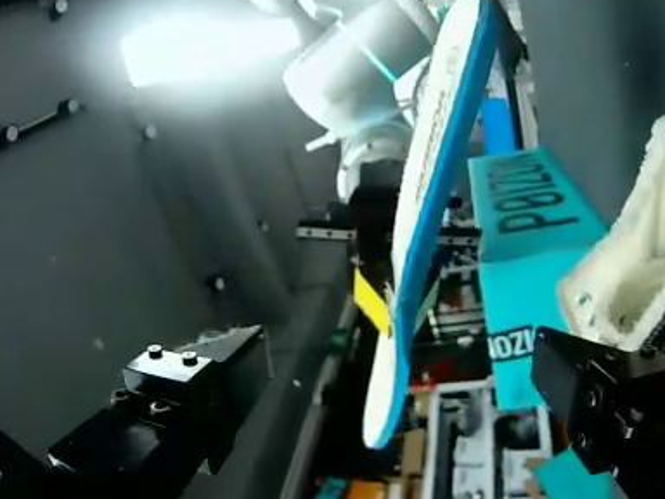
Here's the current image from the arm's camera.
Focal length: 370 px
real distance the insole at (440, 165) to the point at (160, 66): 2.157 meters
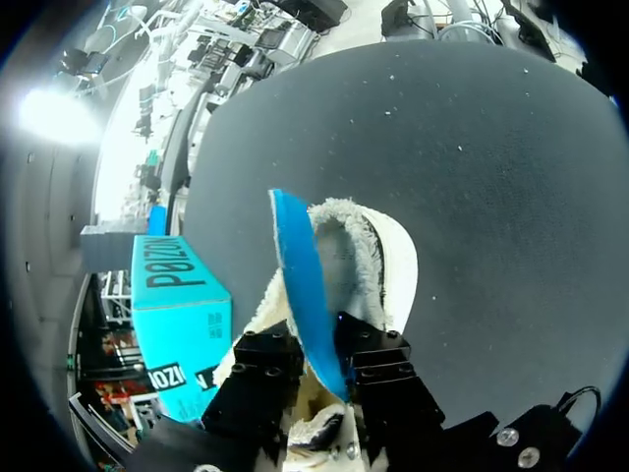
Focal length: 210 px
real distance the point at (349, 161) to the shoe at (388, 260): 0.090 meters
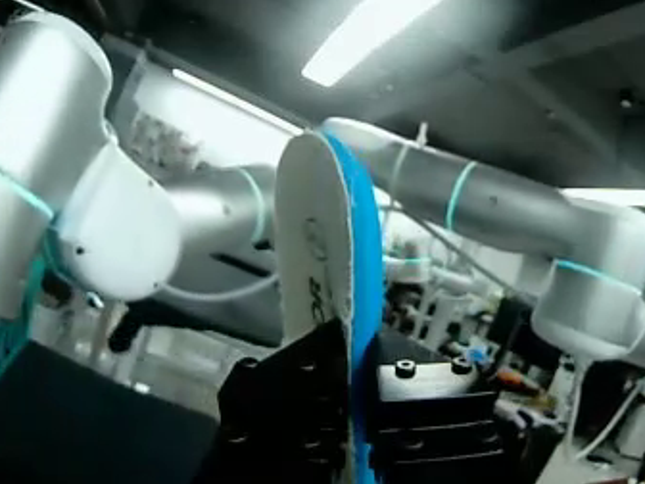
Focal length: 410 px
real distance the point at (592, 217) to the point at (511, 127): 3.402 meters
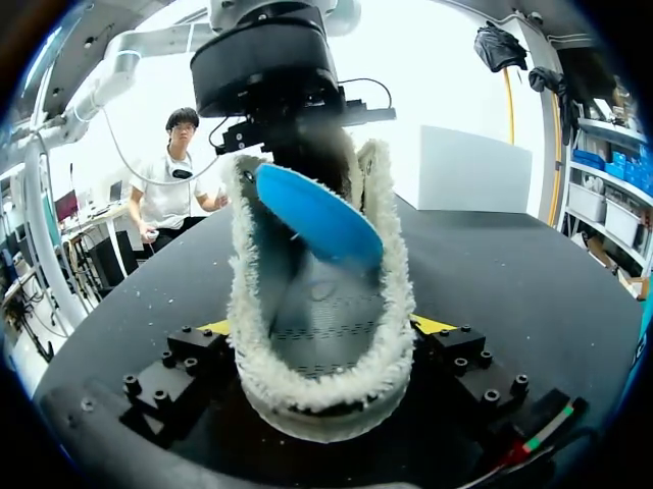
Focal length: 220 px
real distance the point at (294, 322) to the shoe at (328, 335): 0.021 meters
